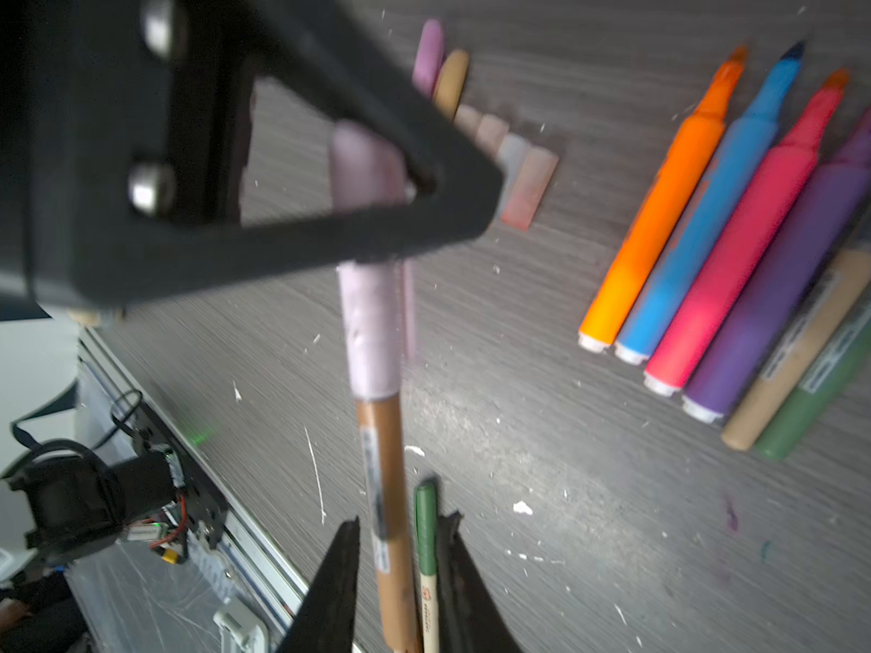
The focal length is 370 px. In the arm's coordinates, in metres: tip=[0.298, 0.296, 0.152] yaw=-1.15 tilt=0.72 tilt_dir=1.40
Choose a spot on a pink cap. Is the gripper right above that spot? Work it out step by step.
Pink cap: pixel (369, 328)
Going straight down, the gripper lands at: (400, 536)
Error right in the image ~ -0.001 m
Error up in the image ~ 0.051 m
Image right, in the arm's axes = (cos(yaw), sin(yaw)) = (cos(-1.15), sin(-1.15)) = (0.408, -0.913)
Image up, in the arm's axes = (-sin(yaw), cos(yaw)) = (0.913, 0.408)
Move = error right * image right + error up * image up = -0.001 * (0.408, -0.913) + 0.051 * (0.913, 0.408) = (0.046, 0.022) m
Target = tip + move = (0.298, 0.296) + (0.046, 0.022) = (0.344, 0.318) m
Distance to move = sqrt(0.046**2 + 0.022**2) = 0.051 m
Lined up (within 0.02 m)? 0.051 >= 0.02, so no
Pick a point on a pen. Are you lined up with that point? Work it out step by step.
Pen: pixel (380, 452)
Going straight down, the gripper lands at: (400, 536)
Error right in the image ~ -0.003 m
Error up in the image ~ 0.021 m
Image right, in the arm's axes = (cos(yaw), sin(yaw)) = (cos(-1.15), sin(-1.15)) = (0.408, -0.913)
Image up, in the arm's axes = (-sin(yaw), cos(yaw)) = (0.913, 0.408)
Move = error right * image right + error up * image up = -0.003 * (0.408, -0.913) + 0.021 * (0.913, 0.408) = (0.018, 0.011) m
Target = tip + move = (0.298, 0.296) + (0.018, 0.011) = (0.316, 0.307) m
Distance to move = sqrt(0.018**2 + 0.011**2) = 0.021 m
Lined up (within 0.02 m)? 0.021 >= 0.02, so no
